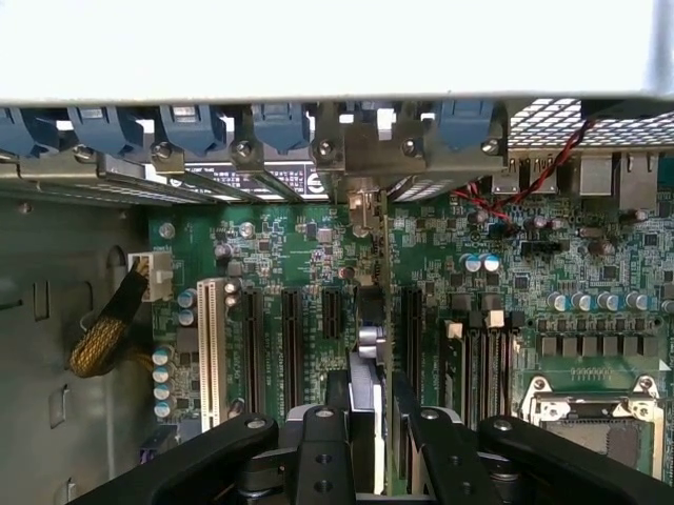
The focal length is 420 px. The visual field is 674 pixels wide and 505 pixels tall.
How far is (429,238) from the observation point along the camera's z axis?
8.39 inches

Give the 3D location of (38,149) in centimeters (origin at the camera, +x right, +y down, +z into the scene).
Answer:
(-7.0, -2.5, 9.7)

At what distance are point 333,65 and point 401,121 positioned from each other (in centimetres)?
4.4

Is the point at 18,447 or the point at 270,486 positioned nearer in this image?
the point at 270,486

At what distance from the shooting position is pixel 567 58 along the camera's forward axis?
6.0cm

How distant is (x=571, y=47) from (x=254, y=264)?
0.176 m

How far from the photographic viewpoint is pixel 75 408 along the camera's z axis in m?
0.168

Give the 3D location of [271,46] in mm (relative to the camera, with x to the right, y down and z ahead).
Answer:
(-10, -31, 61)

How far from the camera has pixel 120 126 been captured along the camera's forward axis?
91 mm

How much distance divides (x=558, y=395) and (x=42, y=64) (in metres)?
0.242

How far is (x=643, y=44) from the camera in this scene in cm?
6.0

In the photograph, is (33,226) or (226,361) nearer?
(33,226)

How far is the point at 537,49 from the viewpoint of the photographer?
60 mm

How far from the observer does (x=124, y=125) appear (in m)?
0.092

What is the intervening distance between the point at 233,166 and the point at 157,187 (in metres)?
0.051

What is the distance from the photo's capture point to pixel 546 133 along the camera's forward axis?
5.90 inches
